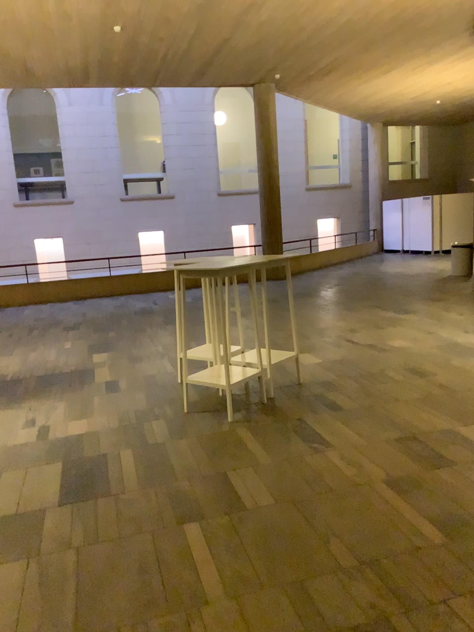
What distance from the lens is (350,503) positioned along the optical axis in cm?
271

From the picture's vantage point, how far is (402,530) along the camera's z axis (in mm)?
2439

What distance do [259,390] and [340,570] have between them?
7.60 feet

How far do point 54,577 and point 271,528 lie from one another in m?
1.00

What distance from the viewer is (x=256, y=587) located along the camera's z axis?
2.13m

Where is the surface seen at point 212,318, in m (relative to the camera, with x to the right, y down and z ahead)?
(-0.20, 0.08, 4.38)

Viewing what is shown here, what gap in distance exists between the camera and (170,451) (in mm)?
3496

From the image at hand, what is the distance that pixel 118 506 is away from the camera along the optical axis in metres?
2.85

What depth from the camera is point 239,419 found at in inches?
156

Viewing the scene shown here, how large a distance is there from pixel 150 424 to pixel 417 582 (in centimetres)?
237

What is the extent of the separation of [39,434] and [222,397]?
1.45 meters

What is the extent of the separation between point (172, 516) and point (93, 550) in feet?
1.40

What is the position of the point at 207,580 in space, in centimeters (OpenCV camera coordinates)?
(-12, 114, 219)

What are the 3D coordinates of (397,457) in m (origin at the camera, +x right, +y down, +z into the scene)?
(0.98, 0.90, 3.19)

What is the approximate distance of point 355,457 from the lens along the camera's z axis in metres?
3.23

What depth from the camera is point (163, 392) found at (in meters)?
4.72

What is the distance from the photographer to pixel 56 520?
2.74m
